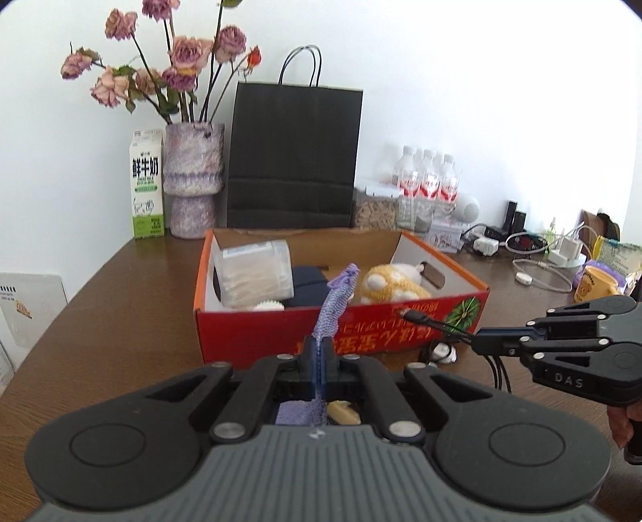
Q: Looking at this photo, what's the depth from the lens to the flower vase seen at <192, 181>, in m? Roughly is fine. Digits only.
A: 0.54
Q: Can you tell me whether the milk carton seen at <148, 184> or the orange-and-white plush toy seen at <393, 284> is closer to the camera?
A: orange-and-white plush toy
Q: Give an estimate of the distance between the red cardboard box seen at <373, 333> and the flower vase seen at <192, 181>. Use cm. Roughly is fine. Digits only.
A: 45
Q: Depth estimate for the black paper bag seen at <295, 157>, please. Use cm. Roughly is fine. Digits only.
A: 57
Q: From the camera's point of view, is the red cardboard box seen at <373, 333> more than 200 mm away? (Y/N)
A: Y
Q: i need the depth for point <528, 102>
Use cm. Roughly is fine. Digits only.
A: 68
